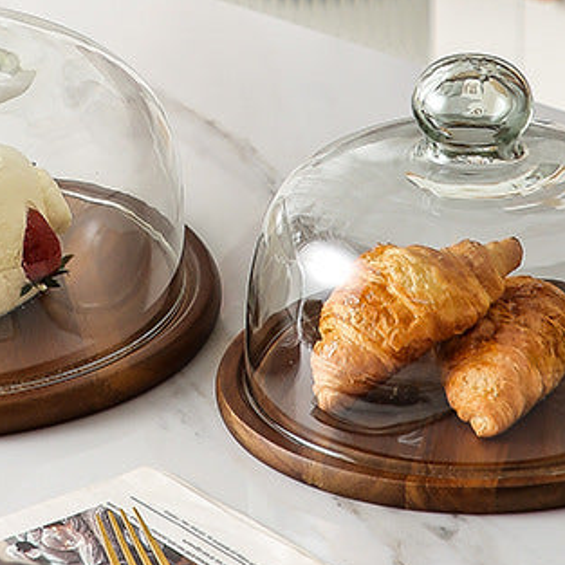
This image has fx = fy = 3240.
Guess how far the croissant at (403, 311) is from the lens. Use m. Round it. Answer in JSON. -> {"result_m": 1.36}
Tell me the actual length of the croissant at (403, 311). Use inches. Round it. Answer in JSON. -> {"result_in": 4}
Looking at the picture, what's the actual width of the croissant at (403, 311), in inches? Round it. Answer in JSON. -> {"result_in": 2}
